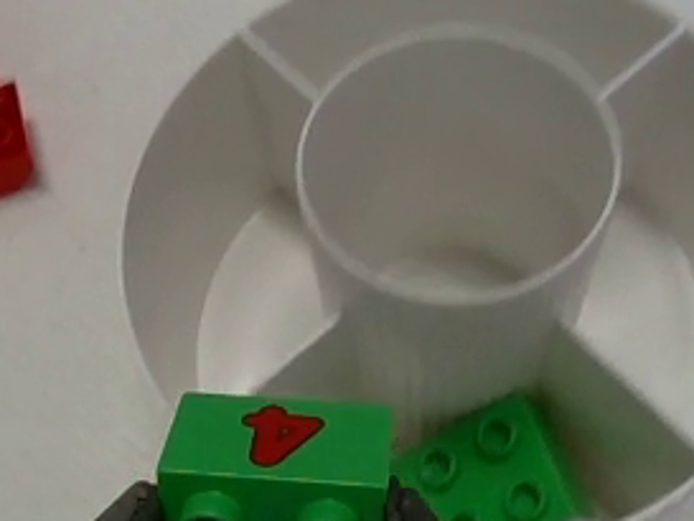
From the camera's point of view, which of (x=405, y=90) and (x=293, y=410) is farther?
(x=405, y=90)

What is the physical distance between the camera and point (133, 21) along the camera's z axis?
37.7 cm

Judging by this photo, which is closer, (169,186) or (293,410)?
(293,410)

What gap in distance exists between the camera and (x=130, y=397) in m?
0.307

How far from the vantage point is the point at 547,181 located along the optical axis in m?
0.235

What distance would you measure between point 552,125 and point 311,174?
2.19 inches

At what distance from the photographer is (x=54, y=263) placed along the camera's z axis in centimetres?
33.2

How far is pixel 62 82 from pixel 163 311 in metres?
0.152

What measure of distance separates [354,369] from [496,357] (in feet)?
0.107

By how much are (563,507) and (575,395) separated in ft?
0.081

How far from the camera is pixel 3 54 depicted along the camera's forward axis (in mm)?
375

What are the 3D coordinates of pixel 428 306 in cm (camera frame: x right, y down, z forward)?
(1.5, 0.9, 19.1)

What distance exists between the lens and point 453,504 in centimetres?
22.1

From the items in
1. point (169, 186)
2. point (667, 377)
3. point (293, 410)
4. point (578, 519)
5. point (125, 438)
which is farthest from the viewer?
point (125, 438)

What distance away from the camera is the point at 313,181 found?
209 millimetres

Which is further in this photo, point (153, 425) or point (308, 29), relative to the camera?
point (153, 425)

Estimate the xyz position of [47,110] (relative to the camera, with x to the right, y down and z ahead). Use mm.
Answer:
(-107, -53, 361)

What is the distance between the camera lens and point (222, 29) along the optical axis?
0.372m

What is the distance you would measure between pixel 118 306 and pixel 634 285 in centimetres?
16.0

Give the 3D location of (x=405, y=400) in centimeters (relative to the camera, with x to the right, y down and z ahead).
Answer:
(1.3, 3.2, 22.4)

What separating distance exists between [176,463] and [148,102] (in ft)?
0.807

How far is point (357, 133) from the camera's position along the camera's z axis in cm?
22.2

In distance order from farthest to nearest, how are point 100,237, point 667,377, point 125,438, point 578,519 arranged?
1. point 100,237
2. point 125,438
3. point 667,377
4. point 578,519
